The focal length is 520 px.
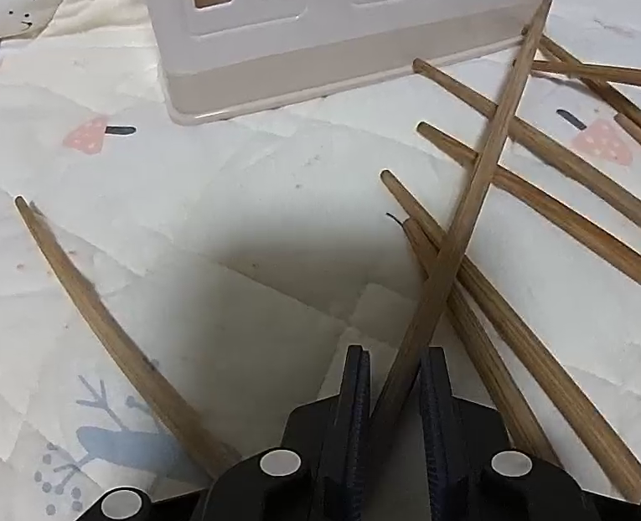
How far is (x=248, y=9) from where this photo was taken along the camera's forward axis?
0.554 feet

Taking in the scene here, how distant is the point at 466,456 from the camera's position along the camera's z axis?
8.2cm

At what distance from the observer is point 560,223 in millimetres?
155

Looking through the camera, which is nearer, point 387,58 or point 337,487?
point 337,487

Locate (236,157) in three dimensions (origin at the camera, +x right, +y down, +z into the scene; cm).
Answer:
(-3.1, -3.8, 18.6)

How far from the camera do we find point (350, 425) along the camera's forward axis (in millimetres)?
94

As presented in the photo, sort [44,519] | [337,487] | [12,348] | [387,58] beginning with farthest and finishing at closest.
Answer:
[387,58] → [12,348] → [44,519] → [337,487]

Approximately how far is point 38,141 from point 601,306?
0.225m

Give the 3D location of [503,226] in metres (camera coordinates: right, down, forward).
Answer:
(0.059, -0.011, 0.159)

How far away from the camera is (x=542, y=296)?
14.3 centimetres

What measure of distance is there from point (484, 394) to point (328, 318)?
0.156 feet

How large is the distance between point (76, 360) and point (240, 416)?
5.4 cm

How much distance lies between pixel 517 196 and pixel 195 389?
11.9 centimetres

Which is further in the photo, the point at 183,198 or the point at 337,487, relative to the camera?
the point at 183,198

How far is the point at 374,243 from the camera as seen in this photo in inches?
6.25

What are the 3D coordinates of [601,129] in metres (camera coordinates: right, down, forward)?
(0.113, -0.053, 0.183)

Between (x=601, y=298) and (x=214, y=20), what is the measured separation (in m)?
0.161

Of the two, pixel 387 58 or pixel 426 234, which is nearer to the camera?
pixel 426 234

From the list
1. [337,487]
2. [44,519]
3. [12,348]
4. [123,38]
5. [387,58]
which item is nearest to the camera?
[337,487]

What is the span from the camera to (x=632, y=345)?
5.08 inches

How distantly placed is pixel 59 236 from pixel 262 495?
13.2 centimetres

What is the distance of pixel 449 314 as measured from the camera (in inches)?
5.56

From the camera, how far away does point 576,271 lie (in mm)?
146
